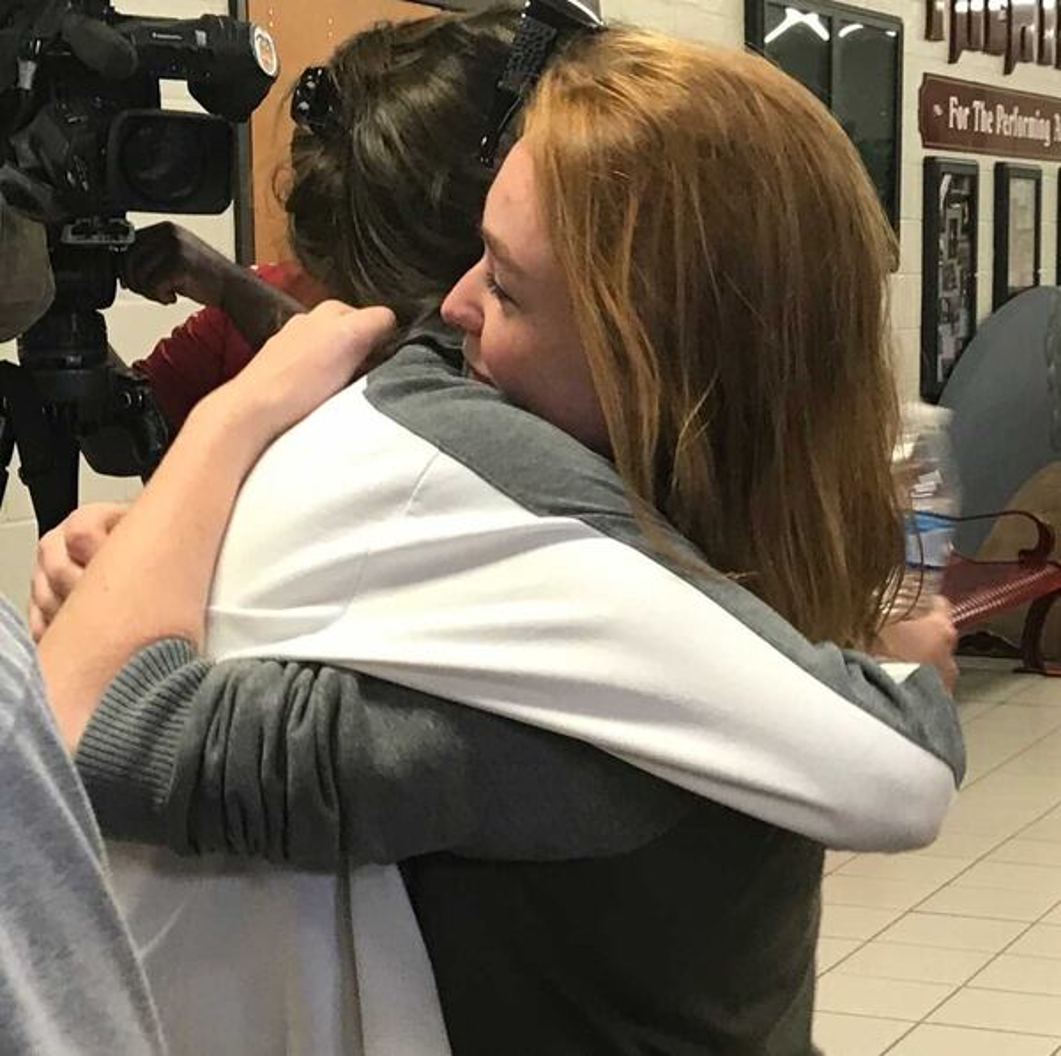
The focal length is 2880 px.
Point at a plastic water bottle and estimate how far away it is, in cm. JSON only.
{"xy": [925, 505], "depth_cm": 270.6}
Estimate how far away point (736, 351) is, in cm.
204.9
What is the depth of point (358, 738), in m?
1.958
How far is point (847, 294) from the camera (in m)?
2.075
